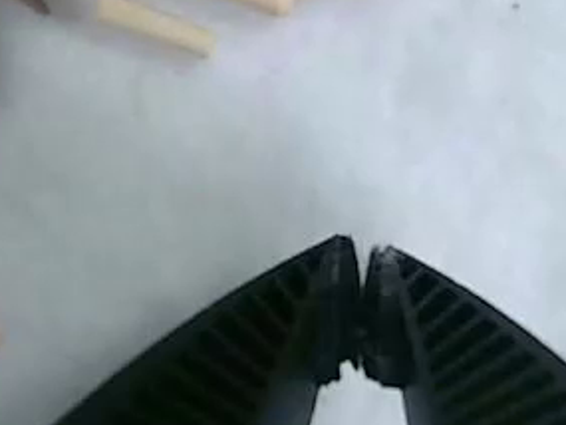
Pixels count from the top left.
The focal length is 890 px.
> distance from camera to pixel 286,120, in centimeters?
approximately 15.7 cm
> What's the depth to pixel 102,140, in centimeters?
approximately 15.4 cm
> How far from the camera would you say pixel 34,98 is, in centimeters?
approximately 15.3 cm
